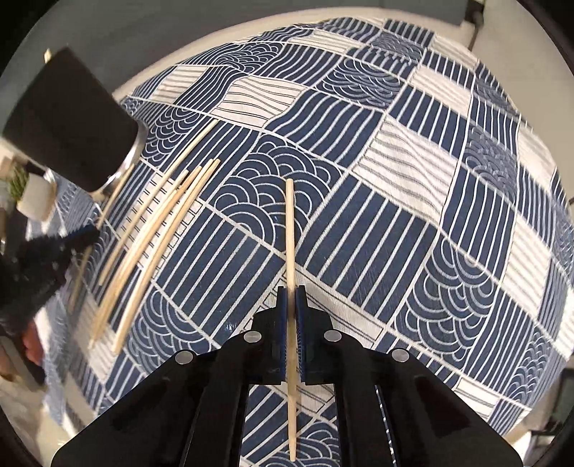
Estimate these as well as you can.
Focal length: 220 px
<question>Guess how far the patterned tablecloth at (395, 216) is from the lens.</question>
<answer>13cm</answer>
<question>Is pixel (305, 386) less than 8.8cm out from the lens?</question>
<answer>no</answer>
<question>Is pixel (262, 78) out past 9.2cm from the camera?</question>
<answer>yes</answer>
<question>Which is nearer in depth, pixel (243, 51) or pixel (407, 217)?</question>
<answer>pixel (407, 217)</answer>
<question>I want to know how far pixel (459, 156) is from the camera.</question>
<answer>14cm</answer>
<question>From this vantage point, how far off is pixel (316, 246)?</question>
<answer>14cm</answer>
